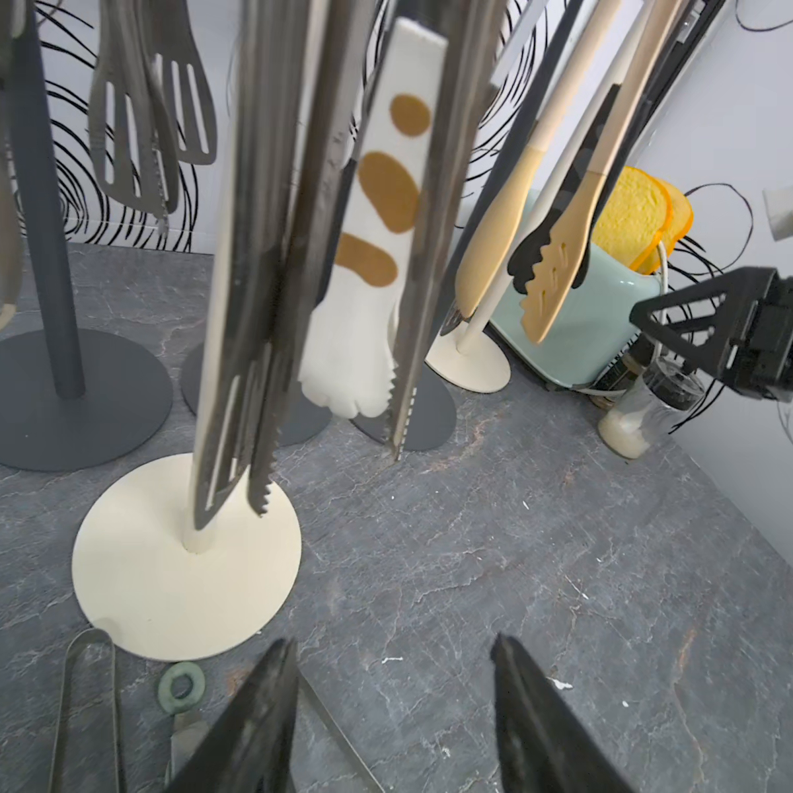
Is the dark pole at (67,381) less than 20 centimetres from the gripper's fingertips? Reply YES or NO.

NO

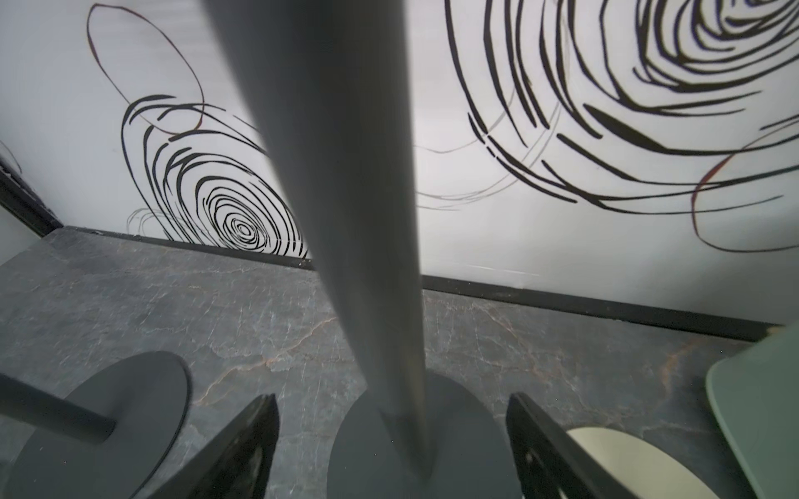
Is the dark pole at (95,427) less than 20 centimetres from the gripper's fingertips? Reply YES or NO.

NO

